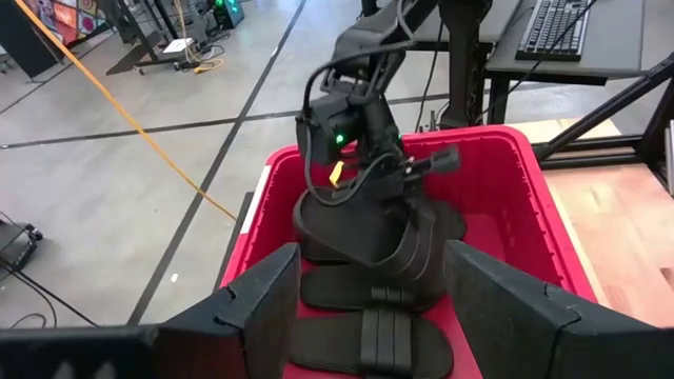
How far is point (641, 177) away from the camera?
694mm

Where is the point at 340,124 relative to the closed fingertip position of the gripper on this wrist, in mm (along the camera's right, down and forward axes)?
(-9, -99, 288)

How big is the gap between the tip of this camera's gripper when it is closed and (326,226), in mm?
394

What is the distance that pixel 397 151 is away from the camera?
443 millimetres

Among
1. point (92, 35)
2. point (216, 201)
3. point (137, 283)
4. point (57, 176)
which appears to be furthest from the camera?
point (92, 35)

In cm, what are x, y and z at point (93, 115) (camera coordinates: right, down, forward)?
(-261.1, -82.7, 357.2)

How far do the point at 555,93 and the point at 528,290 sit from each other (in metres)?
2.782

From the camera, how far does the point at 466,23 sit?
54.9 cm

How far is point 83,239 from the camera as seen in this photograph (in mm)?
2200

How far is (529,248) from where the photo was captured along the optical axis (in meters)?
0.482

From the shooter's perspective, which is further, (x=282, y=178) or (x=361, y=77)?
(x=282, y=178)

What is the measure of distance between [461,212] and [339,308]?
31.7cm

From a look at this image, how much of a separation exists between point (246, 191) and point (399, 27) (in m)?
1.969

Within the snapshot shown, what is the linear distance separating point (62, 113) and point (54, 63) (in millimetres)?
1903

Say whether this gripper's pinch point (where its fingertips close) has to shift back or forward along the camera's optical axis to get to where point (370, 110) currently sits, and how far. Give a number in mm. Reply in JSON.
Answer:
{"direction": "forward", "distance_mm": 310}

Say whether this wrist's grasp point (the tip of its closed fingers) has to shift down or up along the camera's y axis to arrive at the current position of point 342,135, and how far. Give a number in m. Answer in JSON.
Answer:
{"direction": "up", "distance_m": 0.087}

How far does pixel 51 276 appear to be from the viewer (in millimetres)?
2022

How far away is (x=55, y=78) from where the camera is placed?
4693 millimetres

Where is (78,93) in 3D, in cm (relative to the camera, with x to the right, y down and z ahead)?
(-318.1, -122.0, 410.4)

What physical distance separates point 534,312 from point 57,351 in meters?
0.072

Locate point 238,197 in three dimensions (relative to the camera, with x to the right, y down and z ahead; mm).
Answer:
(-659, 26, 2220)

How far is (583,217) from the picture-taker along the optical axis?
655mm

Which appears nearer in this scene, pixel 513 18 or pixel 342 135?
pixel 342 135

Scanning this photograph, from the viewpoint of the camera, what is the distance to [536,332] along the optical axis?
0.063 m

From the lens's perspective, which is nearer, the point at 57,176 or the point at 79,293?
the point at 79,293

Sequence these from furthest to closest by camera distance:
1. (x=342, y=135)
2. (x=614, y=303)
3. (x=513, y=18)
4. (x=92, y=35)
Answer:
(x=92, y=35) > (x=513, y=18) > (x=614, y=303) > (x=342, y=135)

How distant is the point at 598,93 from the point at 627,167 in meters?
1.987
